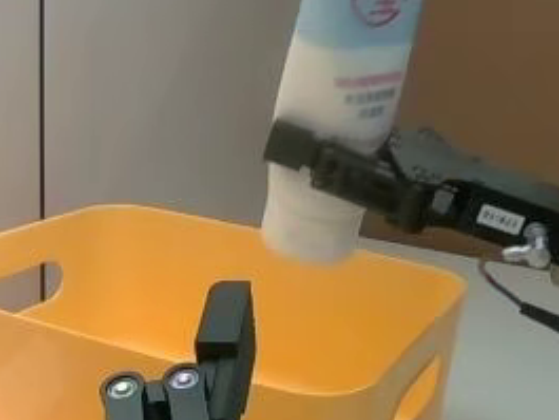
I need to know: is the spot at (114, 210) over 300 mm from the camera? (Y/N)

Y

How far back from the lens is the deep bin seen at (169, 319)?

660 mm

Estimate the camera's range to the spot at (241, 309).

181 mm

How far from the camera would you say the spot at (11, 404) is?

478 mm

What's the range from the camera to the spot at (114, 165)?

715 mm

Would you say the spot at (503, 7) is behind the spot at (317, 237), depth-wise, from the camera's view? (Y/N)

Y

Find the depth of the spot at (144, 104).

734 mm

